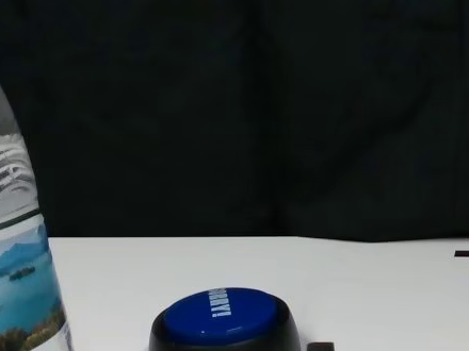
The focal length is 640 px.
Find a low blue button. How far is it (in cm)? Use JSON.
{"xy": [220, 316], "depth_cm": 35.1}
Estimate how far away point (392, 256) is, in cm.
53.5
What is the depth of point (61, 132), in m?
0.59
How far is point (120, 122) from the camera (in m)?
0.58
